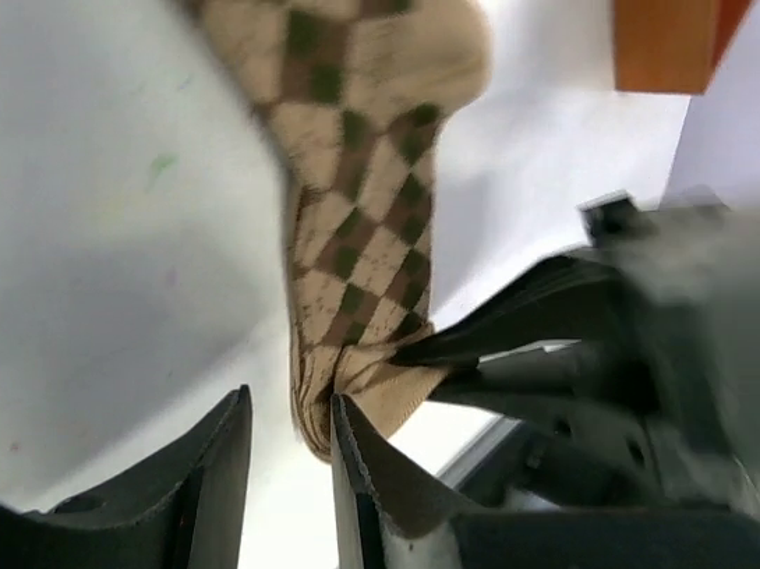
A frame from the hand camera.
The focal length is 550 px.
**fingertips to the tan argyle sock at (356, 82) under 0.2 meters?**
Yes.

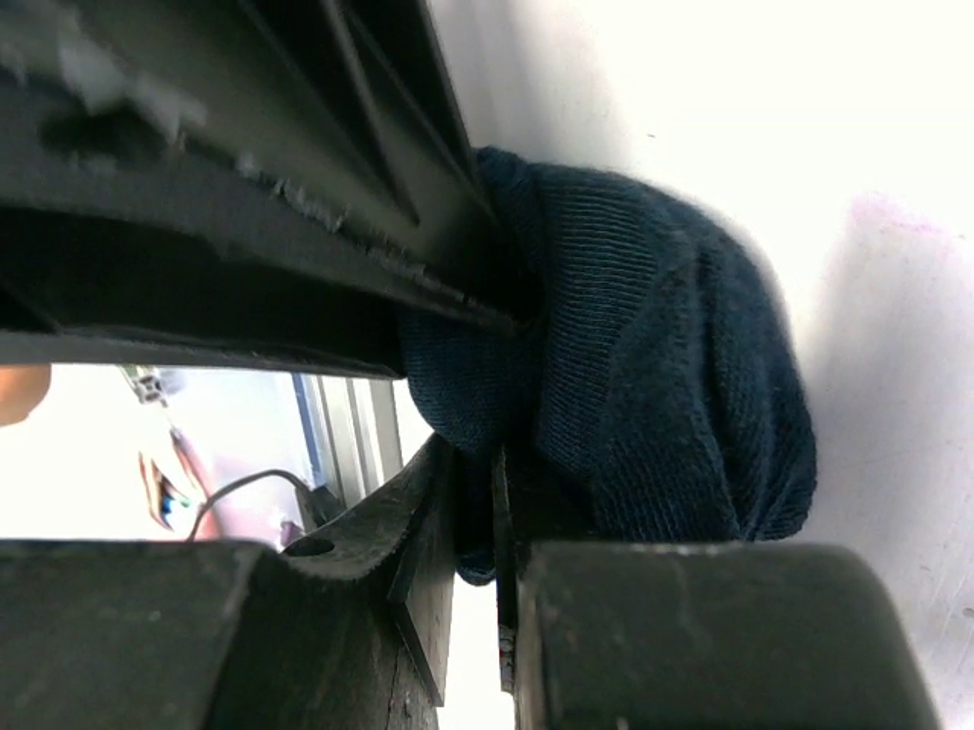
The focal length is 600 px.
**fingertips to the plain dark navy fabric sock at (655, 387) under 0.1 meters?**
Yes.

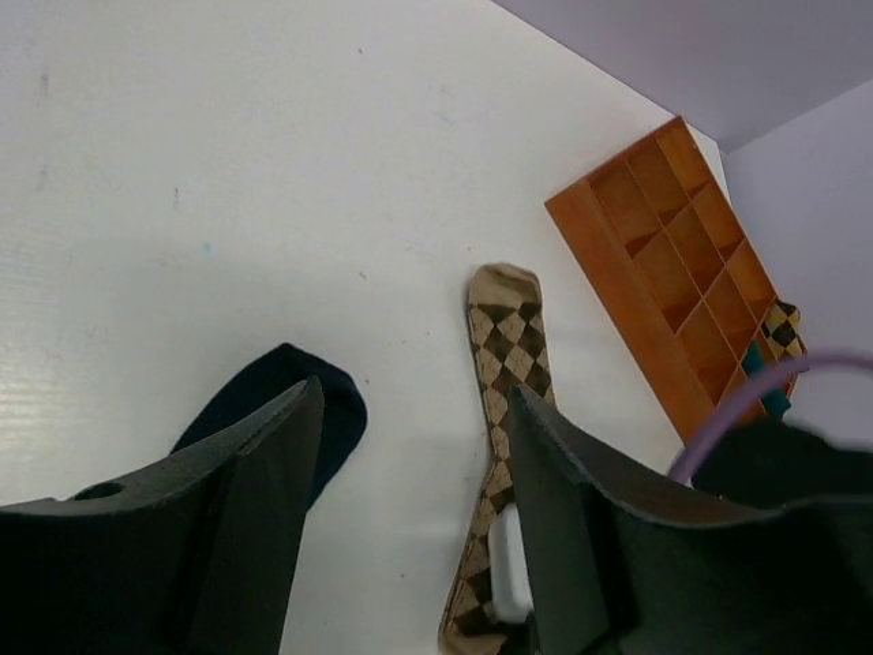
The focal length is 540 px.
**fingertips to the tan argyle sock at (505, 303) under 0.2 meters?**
No.

